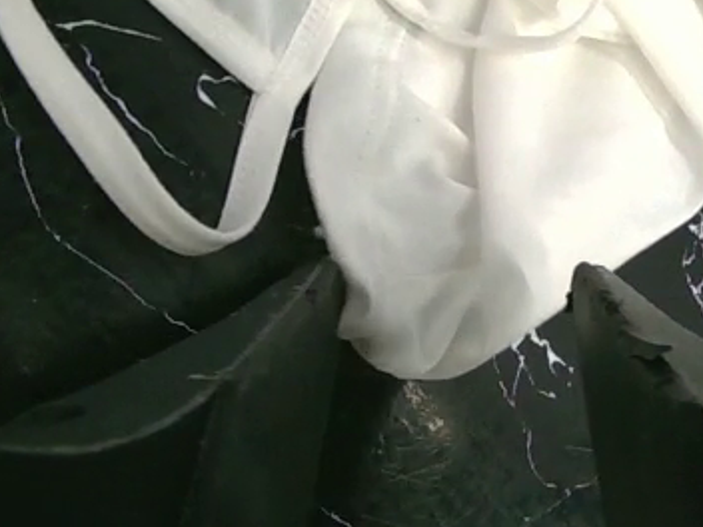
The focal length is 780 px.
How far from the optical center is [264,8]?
15.3 centimetres

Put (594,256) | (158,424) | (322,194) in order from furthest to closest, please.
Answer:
(594,256), (322,194), (158,424)

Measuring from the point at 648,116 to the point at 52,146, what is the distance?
0.452 ft

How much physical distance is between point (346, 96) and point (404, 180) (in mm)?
21

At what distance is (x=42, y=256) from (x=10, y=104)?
26 millimetres

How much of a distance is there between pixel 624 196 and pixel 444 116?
0.05 metres

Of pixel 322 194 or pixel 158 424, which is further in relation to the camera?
pixel 322 194

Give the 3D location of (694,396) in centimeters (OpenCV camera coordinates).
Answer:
(3.7, 1.5, 8.3)

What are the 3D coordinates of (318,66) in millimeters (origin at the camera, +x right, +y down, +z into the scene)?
(-7, -40, 159)

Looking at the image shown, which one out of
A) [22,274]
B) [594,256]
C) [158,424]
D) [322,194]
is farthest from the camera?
[594,256]

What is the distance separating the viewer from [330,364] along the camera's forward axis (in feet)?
0.50

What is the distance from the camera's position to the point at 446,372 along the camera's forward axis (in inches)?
6.43

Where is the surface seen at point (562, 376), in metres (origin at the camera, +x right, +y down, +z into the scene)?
(0.050, 0.027, 0.184)

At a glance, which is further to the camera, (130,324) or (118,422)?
(130,324)

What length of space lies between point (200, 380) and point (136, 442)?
0.93 inches

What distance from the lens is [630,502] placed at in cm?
10.5

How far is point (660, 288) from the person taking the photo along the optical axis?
0.670 feet

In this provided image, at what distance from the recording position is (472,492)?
0.549 feet

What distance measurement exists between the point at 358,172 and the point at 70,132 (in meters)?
0.05

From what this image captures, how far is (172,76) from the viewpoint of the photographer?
14.9 centimetres

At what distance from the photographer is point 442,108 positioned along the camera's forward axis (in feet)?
0.55

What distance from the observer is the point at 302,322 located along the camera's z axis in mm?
126
